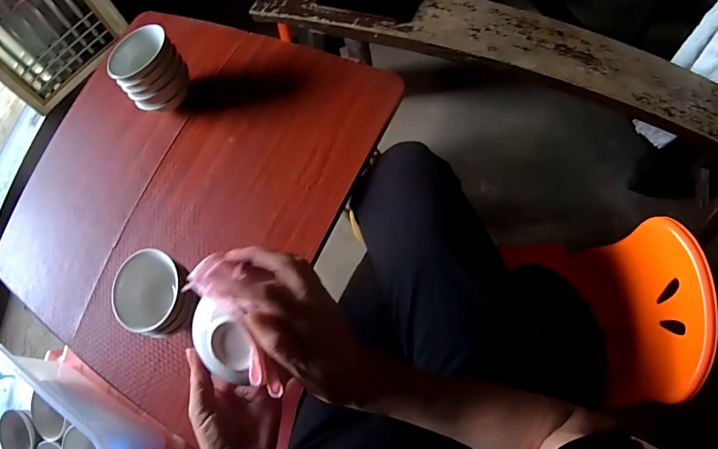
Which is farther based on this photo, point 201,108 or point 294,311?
point 201,108

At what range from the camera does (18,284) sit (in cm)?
63.6

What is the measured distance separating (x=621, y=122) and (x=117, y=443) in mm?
1353

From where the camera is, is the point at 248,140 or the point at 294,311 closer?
the point at 294,311

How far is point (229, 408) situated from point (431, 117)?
3.485 ft

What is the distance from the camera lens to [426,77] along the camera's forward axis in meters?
1.294

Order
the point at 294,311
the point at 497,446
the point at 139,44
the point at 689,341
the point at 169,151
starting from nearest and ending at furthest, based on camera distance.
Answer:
the point at 294,311 < the point at 497,446 < the point at 689,341 < the point at 139,44 < the point at 169,151

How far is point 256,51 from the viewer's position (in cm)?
69.5

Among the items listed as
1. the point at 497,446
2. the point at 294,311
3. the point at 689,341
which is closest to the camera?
the point at 294,311

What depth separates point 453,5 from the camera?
27.97 inches

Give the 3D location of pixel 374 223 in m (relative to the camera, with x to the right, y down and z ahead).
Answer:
(0.020, -0.001, 0.569)

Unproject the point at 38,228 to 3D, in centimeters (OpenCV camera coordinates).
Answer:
(-56.9, 0.1, 66.2)

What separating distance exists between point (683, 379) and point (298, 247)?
576mm

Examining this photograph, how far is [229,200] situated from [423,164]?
0.895 feet

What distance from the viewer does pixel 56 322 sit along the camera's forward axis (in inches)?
23.77

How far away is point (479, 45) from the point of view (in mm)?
673

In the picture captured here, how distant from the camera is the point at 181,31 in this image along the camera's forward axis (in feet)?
2.394

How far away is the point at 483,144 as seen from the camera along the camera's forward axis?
1.222 m

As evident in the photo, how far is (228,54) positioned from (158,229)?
11.97 inches

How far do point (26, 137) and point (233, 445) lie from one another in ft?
5.142

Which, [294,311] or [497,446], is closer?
[294,311]

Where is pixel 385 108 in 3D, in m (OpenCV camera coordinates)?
(0.035, -0.161, 0.621)

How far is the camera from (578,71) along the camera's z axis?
633mm
